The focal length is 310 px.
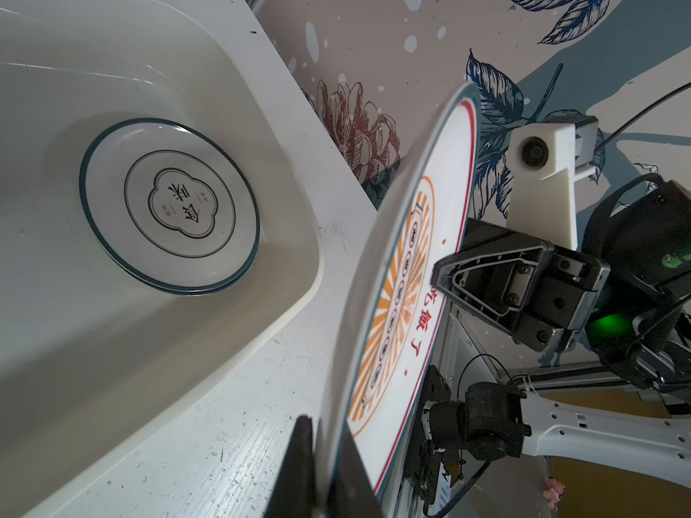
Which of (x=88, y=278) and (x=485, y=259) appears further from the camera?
(x=88, y=278)

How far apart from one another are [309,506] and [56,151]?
1.127 ft

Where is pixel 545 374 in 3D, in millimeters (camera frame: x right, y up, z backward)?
(462, -251, -787)

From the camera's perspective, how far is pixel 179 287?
28.8 centimetres

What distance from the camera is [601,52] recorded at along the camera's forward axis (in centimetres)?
46.3

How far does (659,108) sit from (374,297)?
2.027ft

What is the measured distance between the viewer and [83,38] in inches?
10.68

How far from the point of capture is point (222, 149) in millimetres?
387

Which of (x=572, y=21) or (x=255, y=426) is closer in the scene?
(x=255, y=426)

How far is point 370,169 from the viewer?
27.58 inches

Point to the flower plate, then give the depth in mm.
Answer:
(168,206), 316 mm

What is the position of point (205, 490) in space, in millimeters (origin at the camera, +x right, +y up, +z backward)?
(-125, -191, -273)

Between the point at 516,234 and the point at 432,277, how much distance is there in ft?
0.264

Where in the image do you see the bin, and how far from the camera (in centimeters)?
(18, 74), 24.8 centimeters

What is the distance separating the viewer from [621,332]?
0.288 m

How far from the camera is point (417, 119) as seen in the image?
23.83 inches

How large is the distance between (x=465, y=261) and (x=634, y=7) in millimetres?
475

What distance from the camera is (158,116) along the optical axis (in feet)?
1.123

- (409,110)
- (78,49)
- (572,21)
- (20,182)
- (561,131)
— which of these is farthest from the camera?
(409,110)
